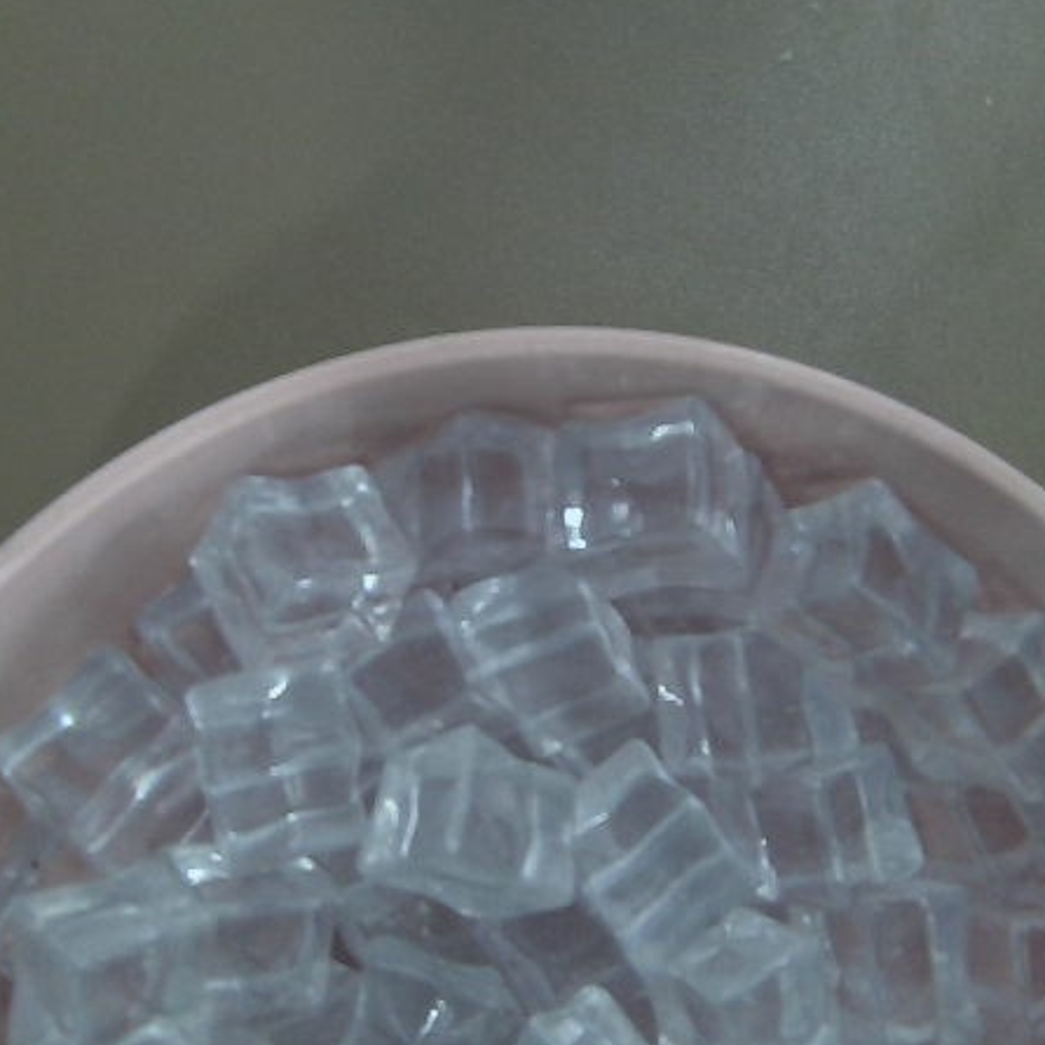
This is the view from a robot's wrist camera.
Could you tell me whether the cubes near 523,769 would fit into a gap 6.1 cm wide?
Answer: Yes.
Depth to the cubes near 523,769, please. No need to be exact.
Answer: 16 cm.
